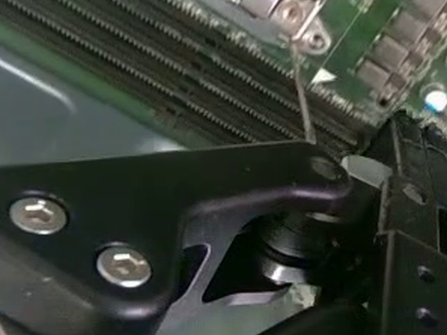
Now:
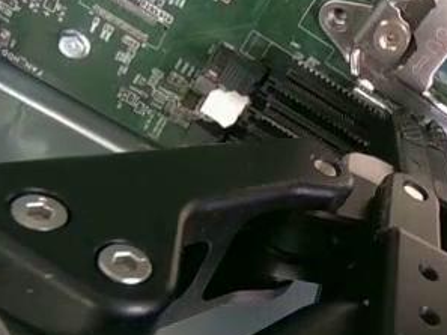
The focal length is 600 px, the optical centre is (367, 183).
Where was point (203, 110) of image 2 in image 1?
out of view
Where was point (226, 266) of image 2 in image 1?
on the gripper
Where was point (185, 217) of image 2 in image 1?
on the gripper
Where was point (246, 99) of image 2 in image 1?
out of view
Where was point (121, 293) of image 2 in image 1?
on the gripper
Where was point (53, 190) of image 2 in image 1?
on the gripper
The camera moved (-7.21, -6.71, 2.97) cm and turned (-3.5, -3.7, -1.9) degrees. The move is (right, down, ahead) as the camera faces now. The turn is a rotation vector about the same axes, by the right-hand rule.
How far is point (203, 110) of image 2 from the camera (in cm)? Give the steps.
Same point in image 1: out of view, so can't triangulate
Estimated depth: about 14.1 cm
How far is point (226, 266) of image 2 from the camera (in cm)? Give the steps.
Same point in image 1: it moves with the camera, so can't triangulate
Estimated depth: about 10.5 cm
